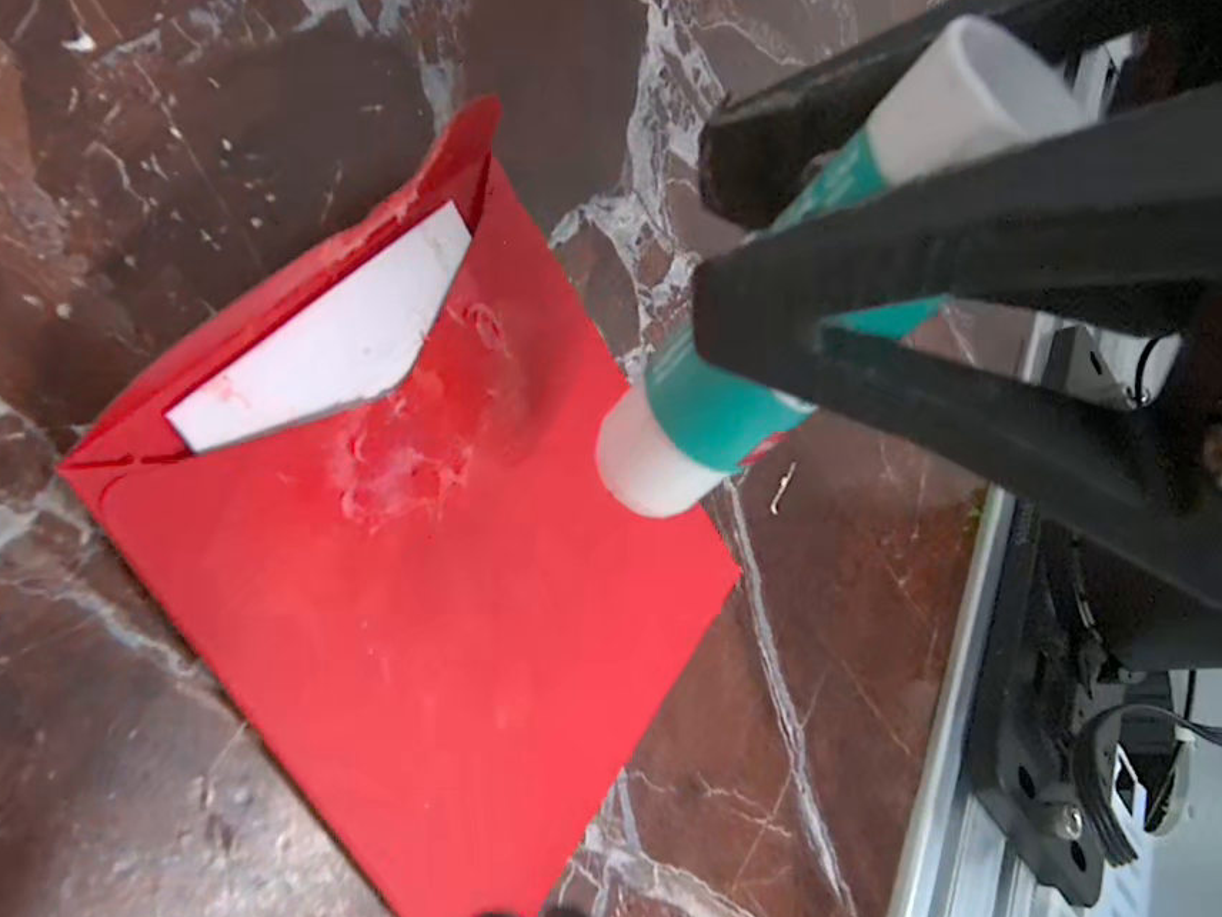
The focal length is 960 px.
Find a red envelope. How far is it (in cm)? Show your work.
Location: (447, 624)
Opposite edges: (271, 280), (630, 753)
Apparent size = √((630 − 271)² + (753 − 280)²) = 594 px
Actual size ≈ 11.4 cm
Distance from the camera = focal length × actual size ÷ apparent size = 960 × 11.4 ÷ 594 = 18.4 cm
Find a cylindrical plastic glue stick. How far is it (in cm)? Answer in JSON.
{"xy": [981, 94], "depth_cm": 10.7}
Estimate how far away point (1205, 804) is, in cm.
39.1
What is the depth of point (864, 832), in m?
0.247
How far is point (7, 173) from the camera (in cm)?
14.6
